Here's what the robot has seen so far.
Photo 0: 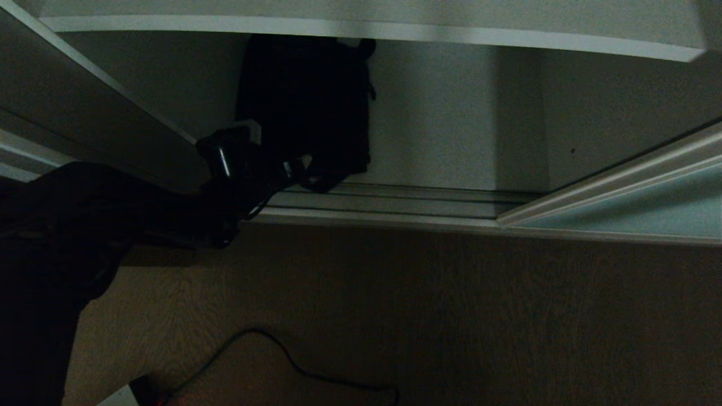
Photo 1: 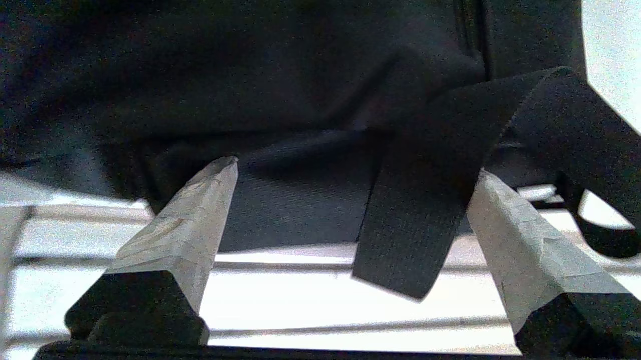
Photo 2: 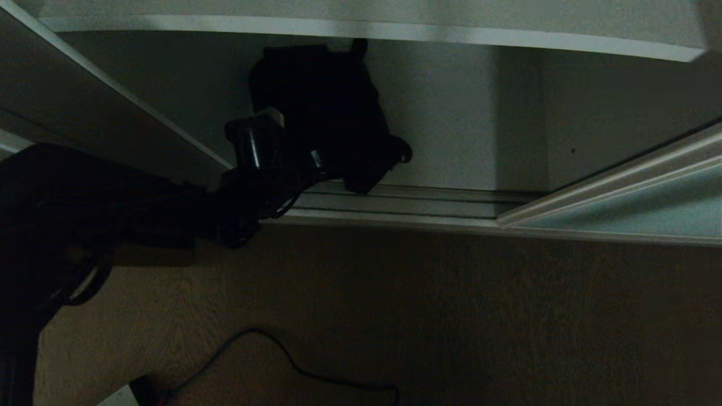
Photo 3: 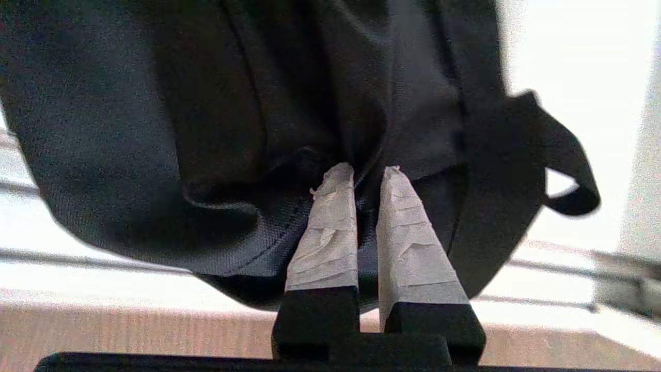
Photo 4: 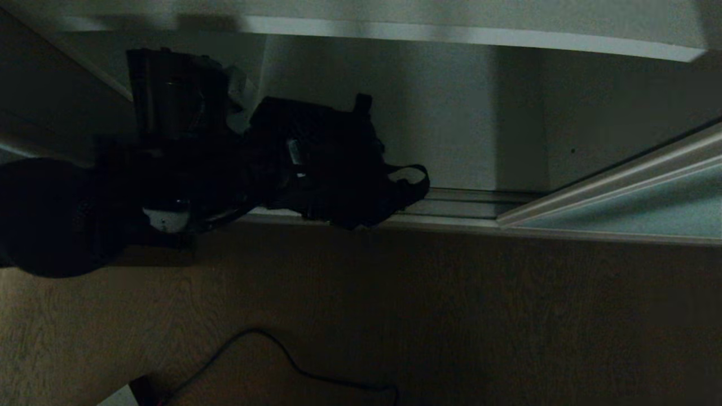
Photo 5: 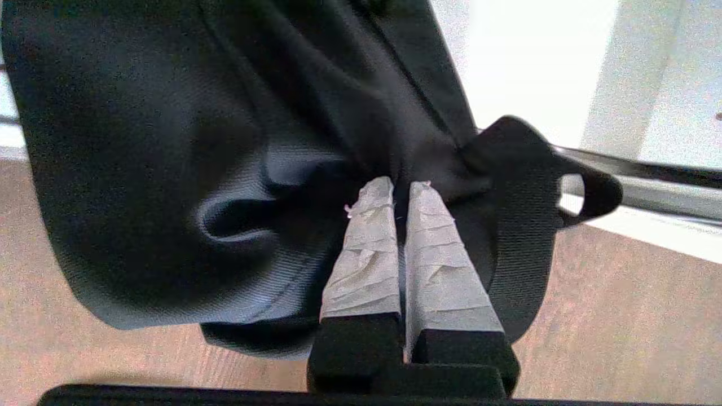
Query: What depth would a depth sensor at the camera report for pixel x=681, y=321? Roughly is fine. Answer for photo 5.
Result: 0.94 metres, roughly.
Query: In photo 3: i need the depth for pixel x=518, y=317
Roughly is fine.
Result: Approximately 0.37 metres.
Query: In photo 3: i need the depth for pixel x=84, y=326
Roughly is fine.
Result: 0.27 metres.
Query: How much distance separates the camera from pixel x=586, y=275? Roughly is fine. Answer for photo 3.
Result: Maybe 0.42 metres.
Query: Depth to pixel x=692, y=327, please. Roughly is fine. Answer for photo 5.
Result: Estimated at 0.96 metres.
